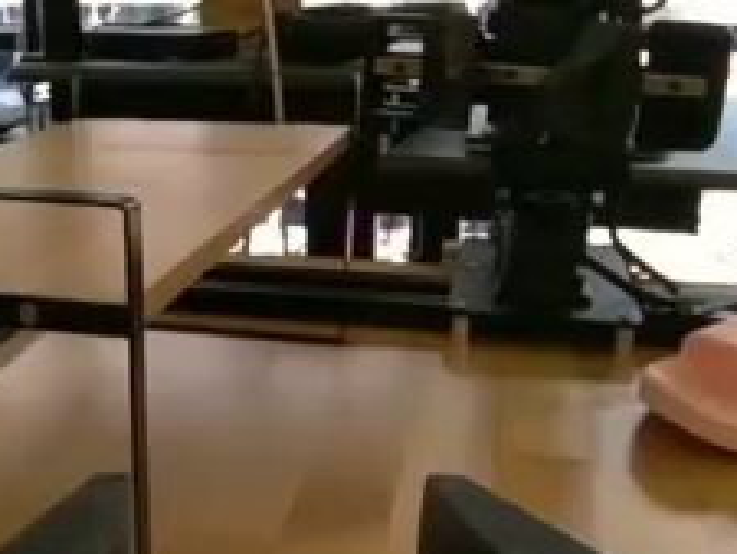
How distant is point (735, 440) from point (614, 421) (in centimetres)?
7.0

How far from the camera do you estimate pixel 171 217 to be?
1.362ft

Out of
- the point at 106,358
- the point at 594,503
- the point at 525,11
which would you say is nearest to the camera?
the point at 594,503

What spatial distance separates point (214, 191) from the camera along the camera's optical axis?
45.8cm

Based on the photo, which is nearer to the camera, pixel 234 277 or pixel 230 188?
pixel 230 188

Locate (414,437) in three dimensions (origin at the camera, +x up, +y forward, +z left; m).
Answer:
(-0.089, 0.598, -0.023)

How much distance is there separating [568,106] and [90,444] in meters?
0.320

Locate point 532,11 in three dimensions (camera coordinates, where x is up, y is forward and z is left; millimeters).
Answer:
(142, 602, -84)

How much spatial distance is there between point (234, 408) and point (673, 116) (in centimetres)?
29.0

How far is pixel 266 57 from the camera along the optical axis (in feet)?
3.672

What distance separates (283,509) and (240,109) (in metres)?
0.695

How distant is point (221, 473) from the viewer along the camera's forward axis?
1.771 feet

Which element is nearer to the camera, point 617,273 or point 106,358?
point 106,358

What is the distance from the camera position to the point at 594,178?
738 mm

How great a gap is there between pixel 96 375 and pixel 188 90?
532 mm

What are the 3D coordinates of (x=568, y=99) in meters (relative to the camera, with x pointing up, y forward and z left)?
(0.095, 0.604, -0.104)

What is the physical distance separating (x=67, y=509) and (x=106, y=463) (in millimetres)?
480

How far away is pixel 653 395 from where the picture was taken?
61.5cm

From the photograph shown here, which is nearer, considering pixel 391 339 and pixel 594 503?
pixel 594 503

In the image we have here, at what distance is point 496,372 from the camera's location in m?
0.701

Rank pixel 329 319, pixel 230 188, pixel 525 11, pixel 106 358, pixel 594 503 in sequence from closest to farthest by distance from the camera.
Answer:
pixel 230 188 → pixel 594 503 → pixel 525 11 → pixel 106 358 → pixel 329 319

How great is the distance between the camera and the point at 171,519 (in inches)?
19.32

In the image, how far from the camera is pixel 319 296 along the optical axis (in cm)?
78.3
